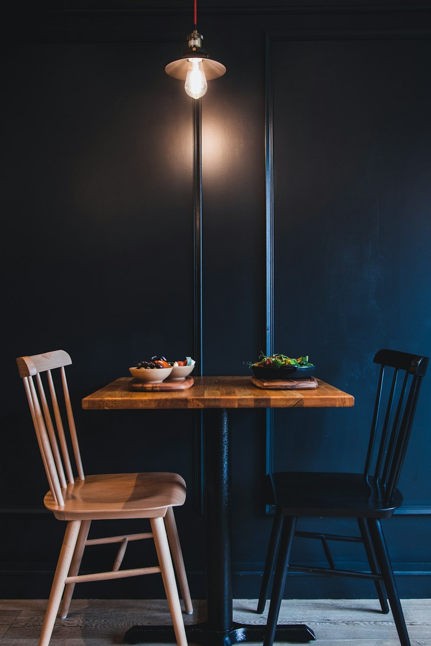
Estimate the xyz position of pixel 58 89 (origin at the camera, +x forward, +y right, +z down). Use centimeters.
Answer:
(234, -68, -101)

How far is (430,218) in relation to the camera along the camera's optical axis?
2.33 metres

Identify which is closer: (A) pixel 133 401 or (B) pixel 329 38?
(A) pixel 133 401

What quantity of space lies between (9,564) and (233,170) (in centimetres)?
196

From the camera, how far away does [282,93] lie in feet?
7.66

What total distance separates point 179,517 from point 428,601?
3.61 ft

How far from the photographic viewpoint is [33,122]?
92.2 inches

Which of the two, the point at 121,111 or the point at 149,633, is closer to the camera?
the point at 149,633

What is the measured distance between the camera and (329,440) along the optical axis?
2.31 m

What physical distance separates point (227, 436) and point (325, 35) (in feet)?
5.74

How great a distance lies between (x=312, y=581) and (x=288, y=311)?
1157 millimetres

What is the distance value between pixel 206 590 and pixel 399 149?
198 centimetres

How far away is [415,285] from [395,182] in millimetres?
456

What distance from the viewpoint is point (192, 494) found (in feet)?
7.53

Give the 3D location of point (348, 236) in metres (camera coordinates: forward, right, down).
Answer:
(2.33, 0.58, -0.37)

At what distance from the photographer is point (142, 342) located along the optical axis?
2325mm

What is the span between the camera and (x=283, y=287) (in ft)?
7.63

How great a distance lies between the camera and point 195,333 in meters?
2.31

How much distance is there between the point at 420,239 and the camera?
7.64 ft

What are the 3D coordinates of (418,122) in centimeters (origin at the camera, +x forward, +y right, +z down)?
(234, 88, -87)

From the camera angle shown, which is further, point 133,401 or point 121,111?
point 121,111
